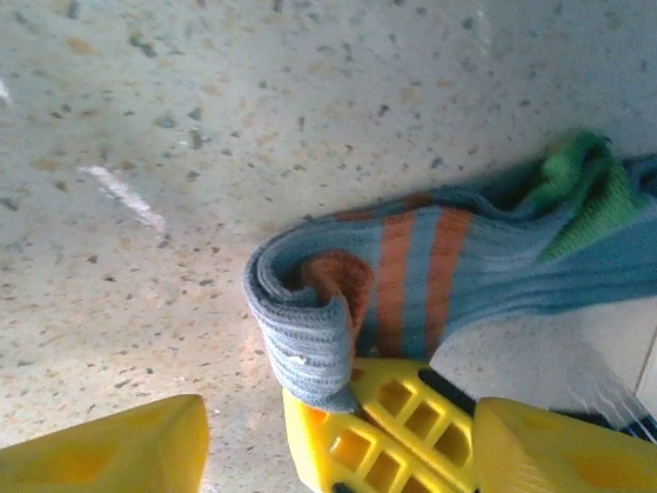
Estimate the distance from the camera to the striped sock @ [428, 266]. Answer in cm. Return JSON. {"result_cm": 15.0}
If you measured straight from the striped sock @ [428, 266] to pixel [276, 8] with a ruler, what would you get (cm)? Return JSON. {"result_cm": 9.2}
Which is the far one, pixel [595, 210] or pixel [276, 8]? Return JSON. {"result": "pixel [595, 210]"}
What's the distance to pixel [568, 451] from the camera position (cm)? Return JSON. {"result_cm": 6.8}
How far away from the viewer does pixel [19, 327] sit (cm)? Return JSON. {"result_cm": 12.0}
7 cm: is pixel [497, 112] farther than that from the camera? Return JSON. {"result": true}
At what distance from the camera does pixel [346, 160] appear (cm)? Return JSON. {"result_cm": 11.9}
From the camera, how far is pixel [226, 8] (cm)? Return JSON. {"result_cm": 8.4}
